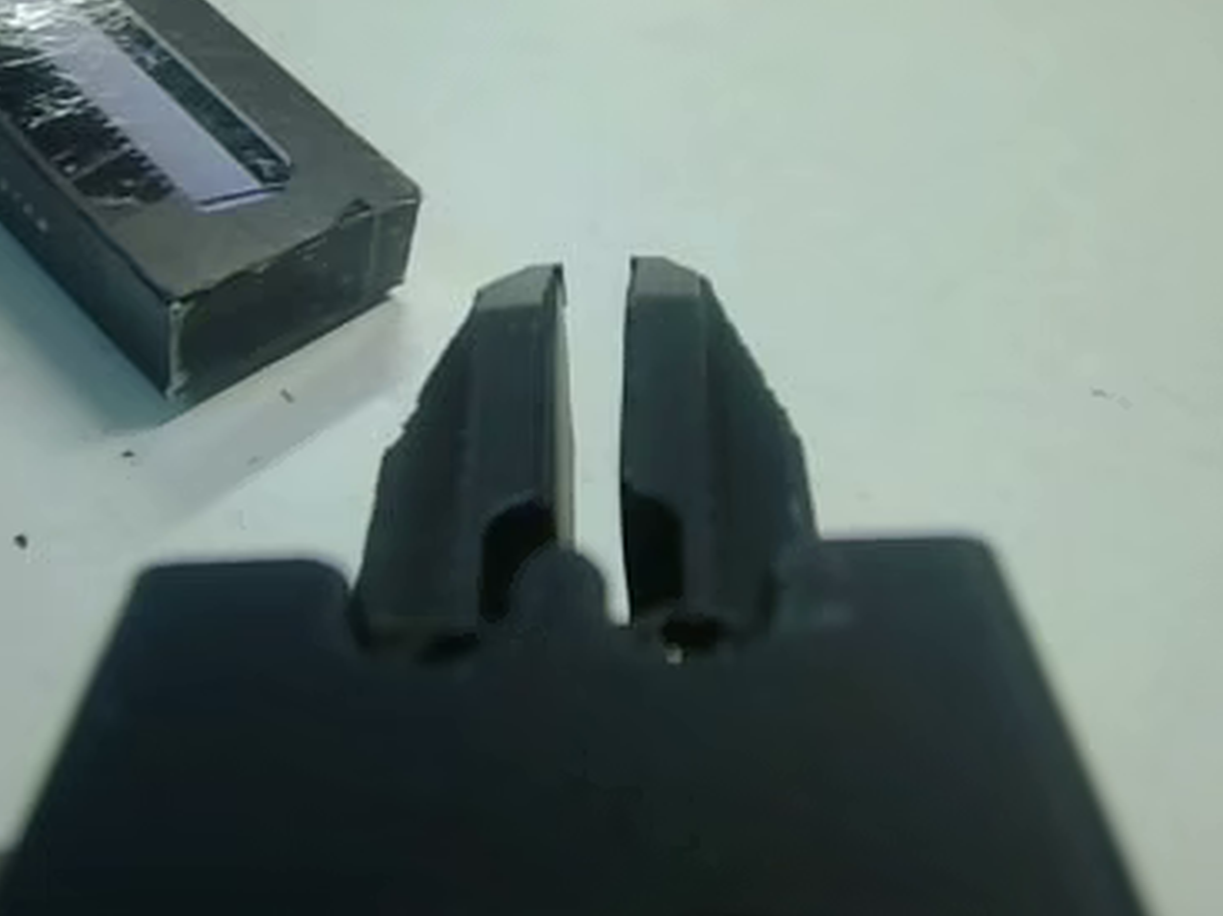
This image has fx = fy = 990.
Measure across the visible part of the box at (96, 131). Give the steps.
Actual span ≈ 6.1 cm
Edge pixels: (5, 222), (215, 13)
Span in the image = sqrt((215 - 5)^2 + (222 - 13)^2) = 296 px
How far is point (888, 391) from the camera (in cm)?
21.9
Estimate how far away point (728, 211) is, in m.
0.249
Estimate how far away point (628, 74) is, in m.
0.278
